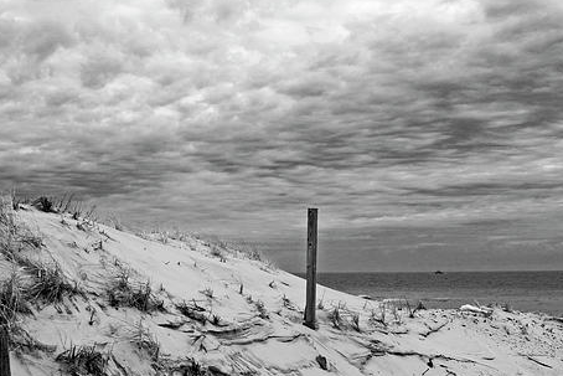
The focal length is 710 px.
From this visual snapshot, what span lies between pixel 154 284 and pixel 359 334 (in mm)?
4311

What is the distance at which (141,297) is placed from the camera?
11389mm

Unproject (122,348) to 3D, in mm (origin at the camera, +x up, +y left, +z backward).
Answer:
(-2195, 2211, -9936)

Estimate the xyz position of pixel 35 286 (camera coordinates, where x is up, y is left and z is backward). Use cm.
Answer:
(-139, 351, -1009)

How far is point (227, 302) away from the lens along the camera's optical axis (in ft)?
44.0

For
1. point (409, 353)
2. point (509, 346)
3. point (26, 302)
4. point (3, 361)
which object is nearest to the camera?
point (3, 361)

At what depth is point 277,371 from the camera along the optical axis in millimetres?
11678

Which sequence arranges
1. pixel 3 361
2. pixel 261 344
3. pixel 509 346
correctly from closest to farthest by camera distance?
pixel 3 361 < pixel 261 344 < pixel 509 346

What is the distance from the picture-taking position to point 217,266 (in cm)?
1583

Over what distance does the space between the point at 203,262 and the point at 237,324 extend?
3560 mm

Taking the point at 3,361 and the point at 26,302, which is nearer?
the point at 3,361

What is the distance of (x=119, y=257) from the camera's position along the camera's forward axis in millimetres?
12881

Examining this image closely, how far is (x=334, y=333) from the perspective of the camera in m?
13.9

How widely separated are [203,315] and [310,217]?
2828mm

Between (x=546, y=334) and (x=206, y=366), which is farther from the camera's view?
(x=546, y=334)

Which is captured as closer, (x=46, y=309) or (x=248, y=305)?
(x=46, y=309)

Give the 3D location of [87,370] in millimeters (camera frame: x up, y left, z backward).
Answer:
(-2309, 2482, -9169)

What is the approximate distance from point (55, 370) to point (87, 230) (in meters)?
4.80

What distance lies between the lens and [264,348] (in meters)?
12.1

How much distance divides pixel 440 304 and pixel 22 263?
124 ft

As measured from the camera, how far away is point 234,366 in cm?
1111

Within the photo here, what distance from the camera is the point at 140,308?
443 inches

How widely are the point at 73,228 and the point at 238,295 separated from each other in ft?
11.3
